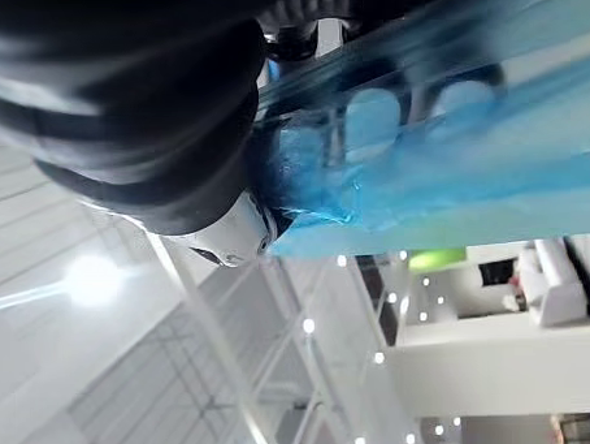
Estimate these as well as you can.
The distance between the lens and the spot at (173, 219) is 7 cm.
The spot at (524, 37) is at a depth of 7 cm.
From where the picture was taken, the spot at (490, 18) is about 7 cm away.
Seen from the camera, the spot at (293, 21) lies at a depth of 7 cm.
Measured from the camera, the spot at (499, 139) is 7 cm away.
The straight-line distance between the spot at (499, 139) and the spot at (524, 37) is 2 cm.
